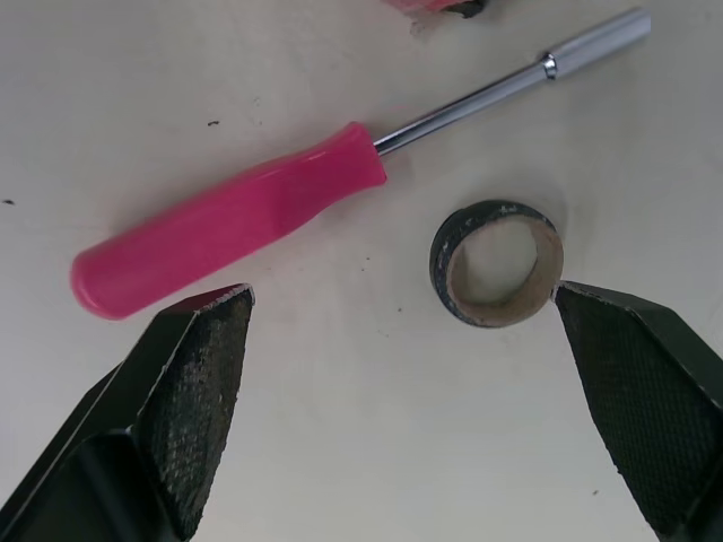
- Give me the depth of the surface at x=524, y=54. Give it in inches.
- The camera is 5.1 in from the surface at x=524, y=54.
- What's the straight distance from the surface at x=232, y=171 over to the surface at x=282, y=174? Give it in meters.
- Close to 0.022 m.
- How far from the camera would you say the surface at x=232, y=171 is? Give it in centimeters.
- I'd say 12.9 cm.
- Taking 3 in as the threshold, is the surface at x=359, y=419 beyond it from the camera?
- yes
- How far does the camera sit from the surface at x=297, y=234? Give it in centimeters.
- Roughly 13.8 cm from the viewpoint.
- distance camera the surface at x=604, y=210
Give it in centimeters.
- Depth: 15.2 cm.
